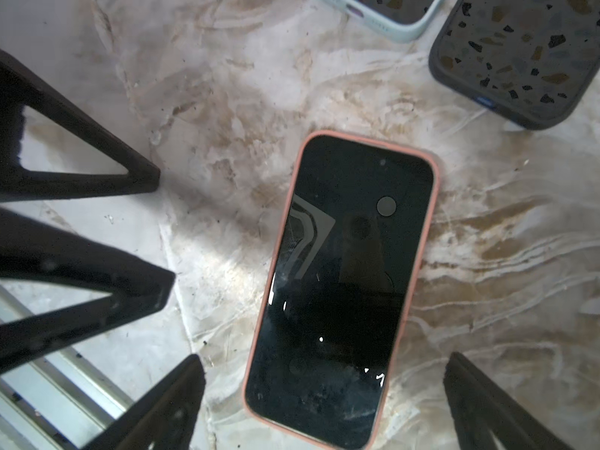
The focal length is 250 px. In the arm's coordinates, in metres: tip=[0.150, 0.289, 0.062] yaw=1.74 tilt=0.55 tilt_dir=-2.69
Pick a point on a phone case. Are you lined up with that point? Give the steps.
Phone case: at (374, 143)
Spot straight below the gripper: (335, 330)
Error right in the picture ≈ 0.021 m
Error up in the picture ≈ 0.091 m
Picture right, in the arm's axes = (cos(yaw), sin(yaw)) = (cos(1.74), sin(1.74)) = (-0.168, 0.986)
Picture up, in the arm's axes = (-sin(yaw), cos(yaw)) = (-0.986, -0.168)
Move = error right × picture right + error up × picture up = 0.021 × (-0.168, 0.986) + 0.091 × (-0.986, -0.168) = (-0.093, 0.005) m
Target = tip + move = (0.150, 0.289) + (-0.093, 0.005) = (0.057, 0.294) m
Length of the move = √((-0.093)² + 0.005²) = 0.093 m
Lined up (within 0.02 m)? 0.093 ≥ 0.02, so no
